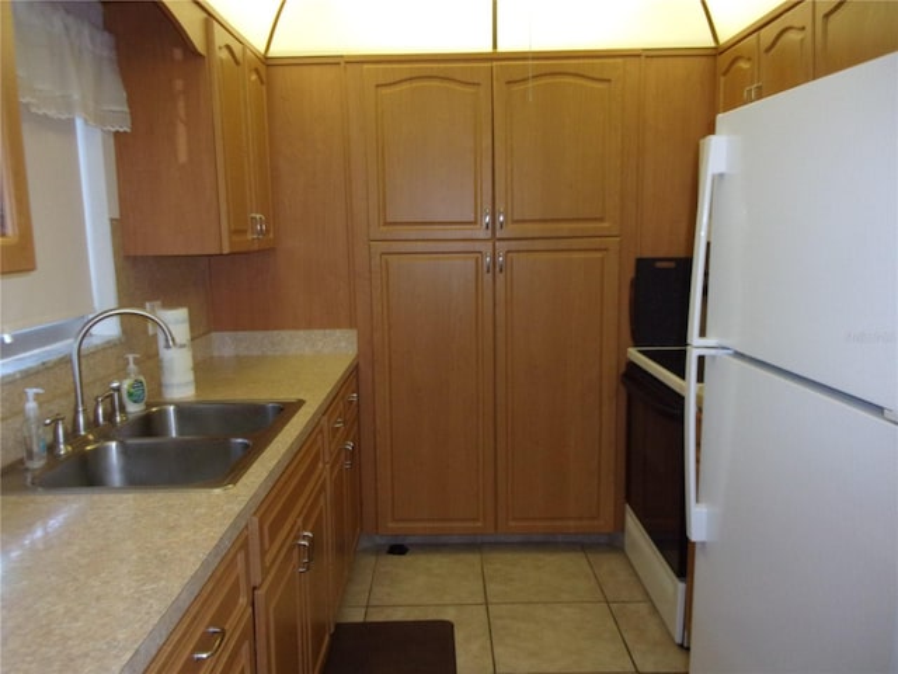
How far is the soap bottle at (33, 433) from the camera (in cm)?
159.1
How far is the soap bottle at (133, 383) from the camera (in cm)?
205.3
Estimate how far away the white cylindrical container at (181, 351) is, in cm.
223.8
